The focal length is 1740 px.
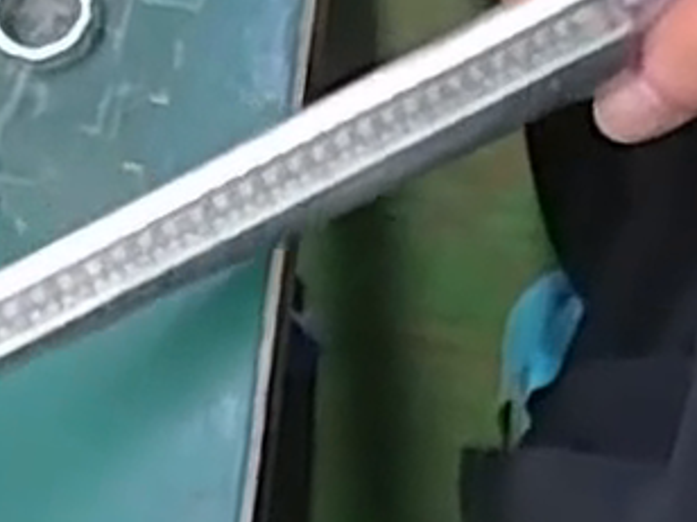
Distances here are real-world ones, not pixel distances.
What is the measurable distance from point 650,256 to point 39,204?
146mm

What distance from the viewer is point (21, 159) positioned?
34.1 centimetres

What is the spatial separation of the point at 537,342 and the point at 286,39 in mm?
588

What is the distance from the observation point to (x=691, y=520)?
310mm

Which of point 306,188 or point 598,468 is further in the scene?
point 598,468

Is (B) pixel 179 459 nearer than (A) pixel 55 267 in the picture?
No

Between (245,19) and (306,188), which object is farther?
(245,19)

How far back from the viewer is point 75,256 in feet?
0.941

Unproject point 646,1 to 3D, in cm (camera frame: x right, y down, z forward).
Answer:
(5.8, -5.1, 34.2)

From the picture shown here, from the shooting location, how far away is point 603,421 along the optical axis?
369 mm

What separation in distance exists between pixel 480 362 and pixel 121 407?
0.713 meters

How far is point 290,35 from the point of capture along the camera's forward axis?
34.2 cm

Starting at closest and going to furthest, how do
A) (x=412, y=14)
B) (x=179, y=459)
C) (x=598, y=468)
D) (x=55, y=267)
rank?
(x=55, y=267)
(x=179, y=459)
(x=598, y=468)
(x=412, y=14)

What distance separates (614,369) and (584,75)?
7.0cm

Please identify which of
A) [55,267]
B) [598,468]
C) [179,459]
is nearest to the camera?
[55,267]

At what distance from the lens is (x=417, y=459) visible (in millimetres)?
1025

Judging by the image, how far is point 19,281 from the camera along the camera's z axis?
0.283 m

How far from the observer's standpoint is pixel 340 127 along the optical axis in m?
0.307

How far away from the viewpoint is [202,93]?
34.0 cm

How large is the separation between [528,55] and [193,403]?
0.090 metres

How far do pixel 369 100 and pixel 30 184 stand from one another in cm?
7.3

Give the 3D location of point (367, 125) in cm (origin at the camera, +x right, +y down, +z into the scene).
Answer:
(0.3, -2.4, 30.8)

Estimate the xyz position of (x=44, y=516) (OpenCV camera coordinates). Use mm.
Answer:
(-56, 47, 324)
